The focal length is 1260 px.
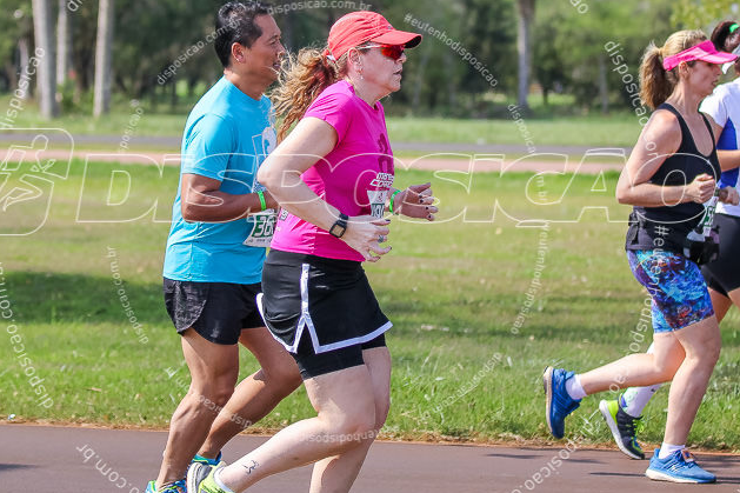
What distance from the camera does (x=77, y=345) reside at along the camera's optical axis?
934 centimetres

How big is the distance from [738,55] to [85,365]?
15.7ft

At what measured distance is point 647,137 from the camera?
585 cm

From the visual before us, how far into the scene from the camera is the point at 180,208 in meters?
5.12

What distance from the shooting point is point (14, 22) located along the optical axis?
60.0 meters

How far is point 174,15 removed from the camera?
2267 inches

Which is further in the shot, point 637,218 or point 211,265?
point 637,218

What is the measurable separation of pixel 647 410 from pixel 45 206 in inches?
587

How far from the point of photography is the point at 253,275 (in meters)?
5.18

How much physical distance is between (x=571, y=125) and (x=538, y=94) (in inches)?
561

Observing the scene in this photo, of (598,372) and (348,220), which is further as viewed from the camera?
(598,372)

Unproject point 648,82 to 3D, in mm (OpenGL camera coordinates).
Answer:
(1357, 797, -6161)

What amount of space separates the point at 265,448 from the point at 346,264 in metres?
0.74

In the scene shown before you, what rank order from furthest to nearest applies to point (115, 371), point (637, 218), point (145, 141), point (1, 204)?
point (145, 141)
point (1, 204)
point (115, 371)
point (637, 218)

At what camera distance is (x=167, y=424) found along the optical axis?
23.3 feet

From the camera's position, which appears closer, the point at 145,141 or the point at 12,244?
the point at 12,244

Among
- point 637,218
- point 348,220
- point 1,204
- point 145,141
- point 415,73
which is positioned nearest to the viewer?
point 348,220

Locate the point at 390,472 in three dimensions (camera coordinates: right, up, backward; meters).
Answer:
(0.10, -1.10, -6.18)

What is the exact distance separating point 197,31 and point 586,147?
3121cm

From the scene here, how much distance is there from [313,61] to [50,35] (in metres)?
31.8

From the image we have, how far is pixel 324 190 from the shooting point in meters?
4.35

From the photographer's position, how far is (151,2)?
2258 inches

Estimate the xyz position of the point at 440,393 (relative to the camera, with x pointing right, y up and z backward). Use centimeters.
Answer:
(42, -88, -758)
